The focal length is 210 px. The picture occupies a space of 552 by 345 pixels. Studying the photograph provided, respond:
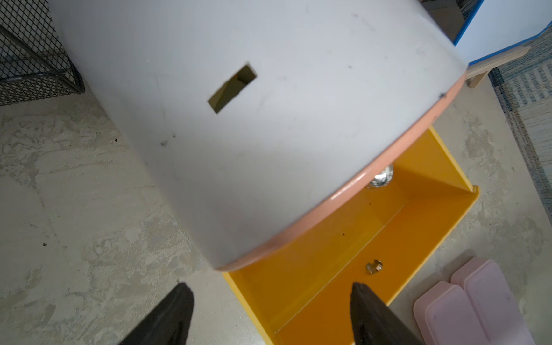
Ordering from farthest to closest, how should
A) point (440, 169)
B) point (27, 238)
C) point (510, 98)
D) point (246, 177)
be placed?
point (510, 98)
point (27, 238)
point (440, 169)
point (246, 177)

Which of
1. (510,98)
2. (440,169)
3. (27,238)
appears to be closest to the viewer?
(440,169)

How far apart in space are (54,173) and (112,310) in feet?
0.575

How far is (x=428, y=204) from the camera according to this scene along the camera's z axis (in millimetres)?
245

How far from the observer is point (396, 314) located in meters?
0.345

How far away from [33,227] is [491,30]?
65.9 centimetres

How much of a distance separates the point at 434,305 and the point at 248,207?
0.396 meters

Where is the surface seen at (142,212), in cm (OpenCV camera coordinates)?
(-17.8, 5.0, 28.1)

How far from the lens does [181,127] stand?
0.091 m

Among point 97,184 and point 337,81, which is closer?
point 337,81

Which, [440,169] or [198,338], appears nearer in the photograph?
[440,169]

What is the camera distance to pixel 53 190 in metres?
0.261

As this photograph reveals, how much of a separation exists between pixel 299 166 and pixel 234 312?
280mm

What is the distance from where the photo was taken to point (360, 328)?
8.8 centimetres

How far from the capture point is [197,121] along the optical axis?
0.293 ft

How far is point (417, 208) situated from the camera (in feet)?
0.838

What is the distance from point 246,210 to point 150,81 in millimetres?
67

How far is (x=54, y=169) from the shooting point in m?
0.265

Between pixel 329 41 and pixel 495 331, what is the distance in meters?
0.516

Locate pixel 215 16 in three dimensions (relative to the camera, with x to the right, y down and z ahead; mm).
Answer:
(-25, -60, 88)

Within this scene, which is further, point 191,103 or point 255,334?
point 255,334

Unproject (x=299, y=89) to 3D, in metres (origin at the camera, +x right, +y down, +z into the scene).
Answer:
(0.009, -0.031, 0.086)

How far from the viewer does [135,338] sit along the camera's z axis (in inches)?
2.52
